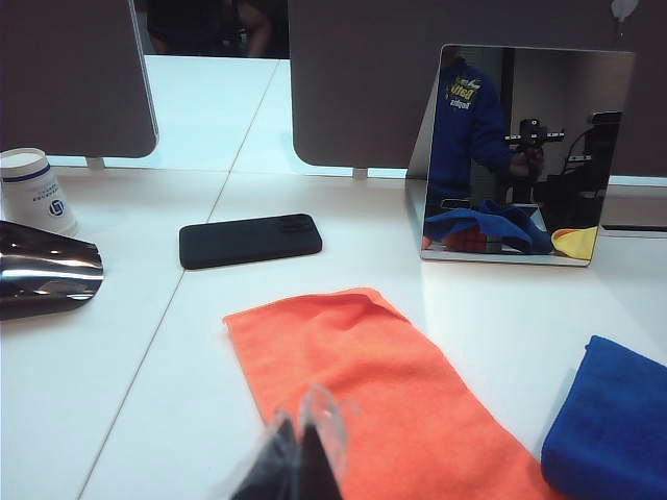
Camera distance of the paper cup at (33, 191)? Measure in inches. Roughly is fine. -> 20 inches.
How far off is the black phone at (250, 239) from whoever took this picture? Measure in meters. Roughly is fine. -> 0.56 meters.
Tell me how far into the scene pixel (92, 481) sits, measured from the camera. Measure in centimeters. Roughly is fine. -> 32 centimeters.
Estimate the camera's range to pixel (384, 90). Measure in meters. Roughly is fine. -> 0.64 meters.
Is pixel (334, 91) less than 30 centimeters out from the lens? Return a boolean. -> False
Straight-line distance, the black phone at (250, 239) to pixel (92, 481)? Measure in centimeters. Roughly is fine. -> 30 centimeters.
